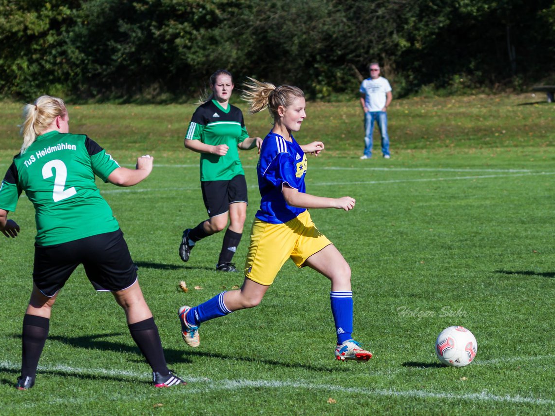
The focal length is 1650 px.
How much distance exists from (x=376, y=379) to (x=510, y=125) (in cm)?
4723

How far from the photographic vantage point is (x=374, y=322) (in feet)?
41.6

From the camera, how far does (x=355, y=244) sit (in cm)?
2016

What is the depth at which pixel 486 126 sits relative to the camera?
5669 centimetres

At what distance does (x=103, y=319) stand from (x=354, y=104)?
204ft

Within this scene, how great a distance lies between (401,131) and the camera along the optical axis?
58.3m

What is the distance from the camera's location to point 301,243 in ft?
34.9

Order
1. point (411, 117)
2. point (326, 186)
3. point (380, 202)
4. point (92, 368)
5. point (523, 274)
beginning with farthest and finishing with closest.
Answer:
point (411, 117) > point (326, 186) > point (380, 202) > point (523, 274) > point (92, 368)

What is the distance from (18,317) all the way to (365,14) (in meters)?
67.5

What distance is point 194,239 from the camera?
18.0 meters

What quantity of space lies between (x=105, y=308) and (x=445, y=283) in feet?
11.0

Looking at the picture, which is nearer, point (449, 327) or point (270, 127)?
point (449, 327)

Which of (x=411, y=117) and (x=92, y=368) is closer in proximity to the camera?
(x=92, y=368)

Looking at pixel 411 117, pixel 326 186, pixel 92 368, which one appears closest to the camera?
pixel 92 368

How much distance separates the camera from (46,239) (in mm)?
9194

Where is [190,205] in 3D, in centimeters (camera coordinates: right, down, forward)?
(-151, -4, 2853)

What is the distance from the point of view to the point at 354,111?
68.9m

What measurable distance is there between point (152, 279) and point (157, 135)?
49710mm

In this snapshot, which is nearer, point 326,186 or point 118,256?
point 118,256

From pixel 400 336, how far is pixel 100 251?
3267 millimetres

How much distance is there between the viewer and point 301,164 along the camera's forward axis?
10.5m

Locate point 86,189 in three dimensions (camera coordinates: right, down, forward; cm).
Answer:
(-109, -10, 938)

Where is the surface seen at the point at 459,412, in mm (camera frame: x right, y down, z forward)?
(922, 1034, 8329)
